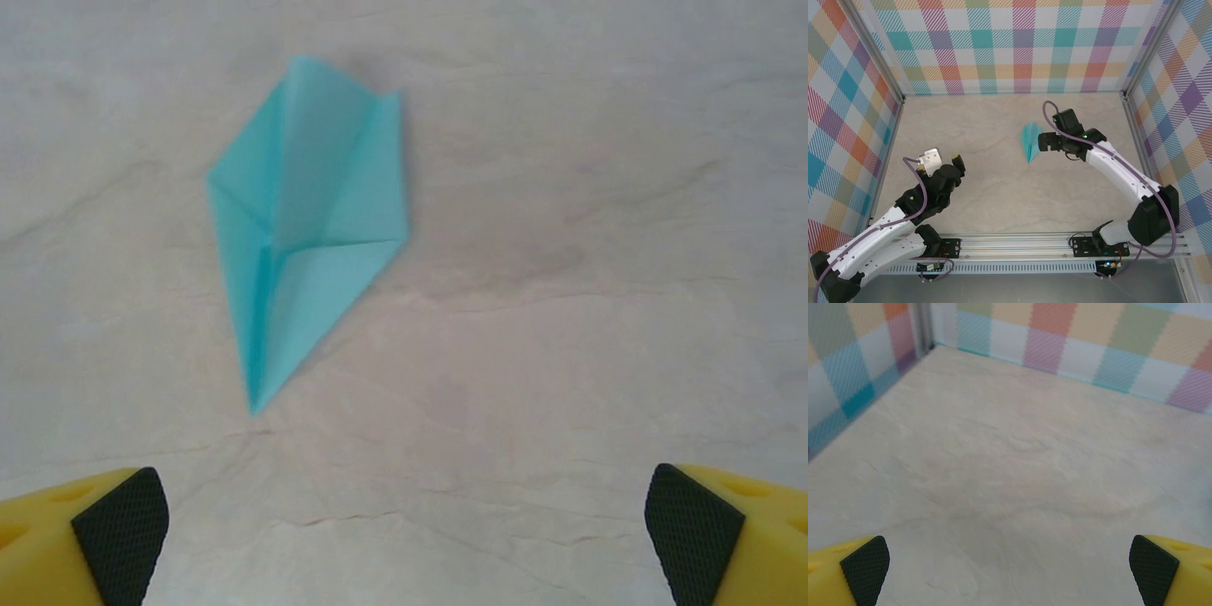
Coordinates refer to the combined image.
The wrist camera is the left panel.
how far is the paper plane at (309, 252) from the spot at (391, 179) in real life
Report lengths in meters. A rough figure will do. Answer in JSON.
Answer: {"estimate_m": 0.06}
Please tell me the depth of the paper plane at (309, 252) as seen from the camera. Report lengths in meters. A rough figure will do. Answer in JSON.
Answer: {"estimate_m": 0.28}
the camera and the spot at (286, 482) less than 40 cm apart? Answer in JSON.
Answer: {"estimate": true}
